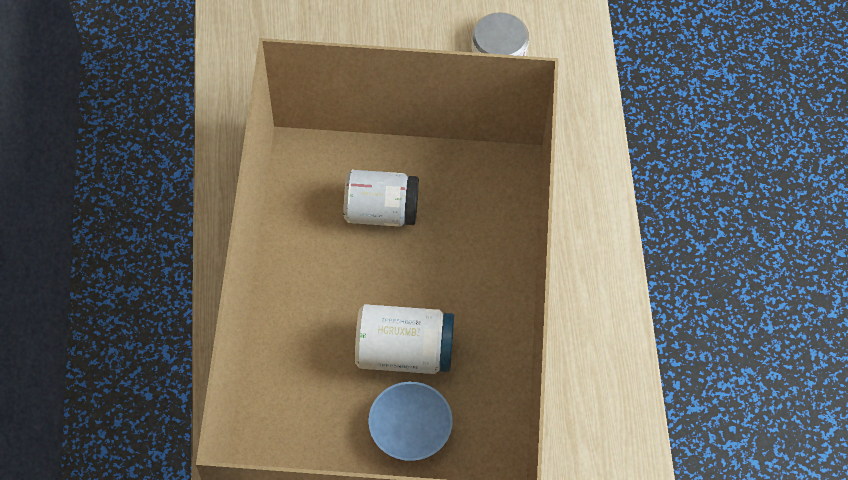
> Estimate how far from the lens the can at column 500, row 35 is.
A) 4.4 feet B) 7.6 feet C) 1.5 feet D) 2.6 feet
B) 7.6 feet
> what is distance of the bowl at column 410, row 421 to the camera
A) 43.7 feet B) 23.5 feet C) 12.7 feet D) 6.8 feet
D) 6.8 feet
> What's the depth of the jar at column 404, row 339 in this frame?
A) 1.6 feet B) 0.8 feet C) 3.2 feet D) 6.7 feet
D) 6.7 feet
> Work out how far the point at column 180, row 97 is from the camera's viewpoint.
A) 5.8 feet B) 19.7 feet C) 10.7 feet D) 36.5 feet
C) 10.7 feet
